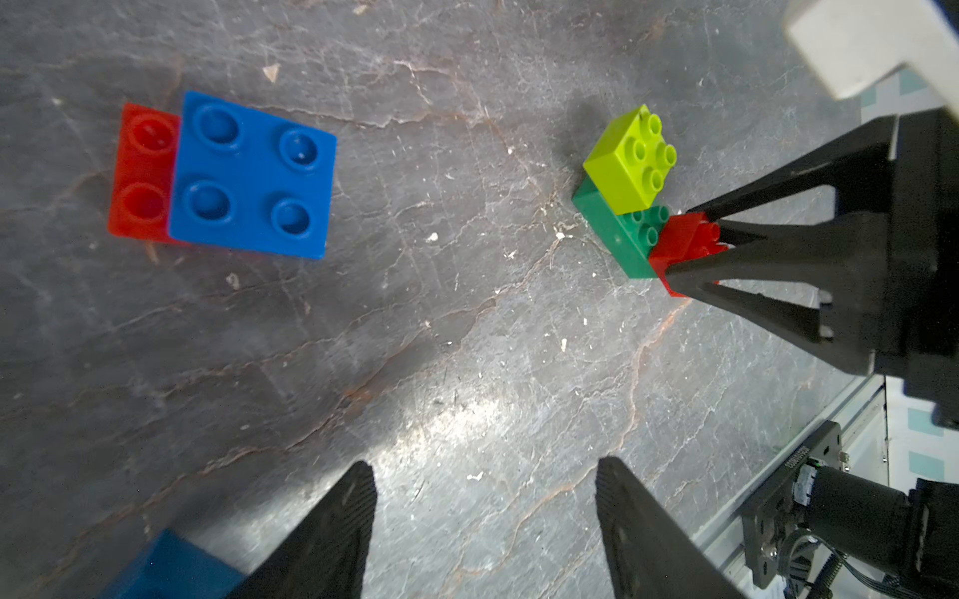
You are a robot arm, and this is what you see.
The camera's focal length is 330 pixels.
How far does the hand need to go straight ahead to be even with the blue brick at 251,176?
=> 2 cm
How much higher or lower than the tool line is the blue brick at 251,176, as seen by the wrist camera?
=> Up 7 cm
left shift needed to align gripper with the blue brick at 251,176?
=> Yes
